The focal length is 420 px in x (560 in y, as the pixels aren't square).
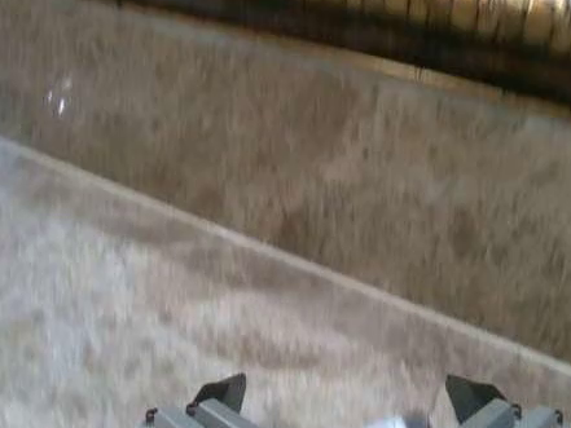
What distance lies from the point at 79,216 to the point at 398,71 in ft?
0.937

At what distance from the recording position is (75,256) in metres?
0.345

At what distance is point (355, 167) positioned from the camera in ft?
0.998

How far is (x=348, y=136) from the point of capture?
0.299 meters

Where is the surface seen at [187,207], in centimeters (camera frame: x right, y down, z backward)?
(-8.7, -0.4, -39.0)

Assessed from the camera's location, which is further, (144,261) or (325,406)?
(144,261)

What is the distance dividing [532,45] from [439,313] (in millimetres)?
151

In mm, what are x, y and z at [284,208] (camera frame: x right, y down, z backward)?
(0, -3, -342)

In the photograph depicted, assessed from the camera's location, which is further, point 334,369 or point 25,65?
point 25,65

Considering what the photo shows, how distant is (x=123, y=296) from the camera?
313mm

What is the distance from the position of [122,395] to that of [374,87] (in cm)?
21.3

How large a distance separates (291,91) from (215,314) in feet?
0.434

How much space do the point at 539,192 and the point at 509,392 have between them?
100mm

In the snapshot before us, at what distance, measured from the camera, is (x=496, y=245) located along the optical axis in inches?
10.72

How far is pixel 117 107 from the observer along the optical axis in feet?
1.284

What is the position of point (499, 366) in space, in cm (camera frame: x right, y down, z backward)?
(14.8, 7.9, -27.4)

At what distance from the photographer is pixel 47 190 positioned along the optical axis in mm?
415

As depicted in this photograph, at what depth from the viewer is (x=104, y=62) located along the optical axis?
0.384 m

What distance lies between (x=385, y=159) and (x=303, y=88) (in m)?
0.070

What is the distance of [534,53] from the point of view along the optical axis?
0.744ft

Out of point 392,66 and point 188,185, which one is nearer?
point 392,66
